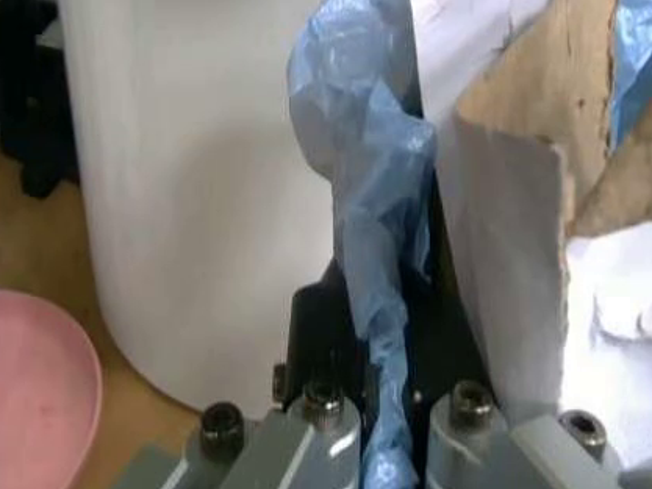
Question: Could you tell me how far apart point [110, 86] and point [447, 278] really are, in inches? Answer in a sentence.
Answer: Measured point to point, point [110, 86] and point [447, 278] are 12.3 inches apart.

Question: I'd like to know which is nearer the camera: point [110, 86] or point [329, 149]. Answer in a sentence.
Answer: The nearer to the camera, of point [110, 86] and point [329, 149], is point [329, 149].

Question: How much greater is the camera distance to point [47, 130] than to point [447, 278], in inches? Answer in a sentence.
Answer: Compared with point [447, 278], point [47, 130] is farther from the lens by 19.1 inches.

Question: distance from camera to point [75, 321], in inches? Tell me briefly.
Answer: The scene depth at point [75, 321] is 20.2 inches.

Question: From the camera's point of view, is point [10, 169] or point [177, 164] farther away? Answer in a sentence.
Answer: Given point [177, 164] and point [10, 169], the farther one from the lens is point [10, 169].

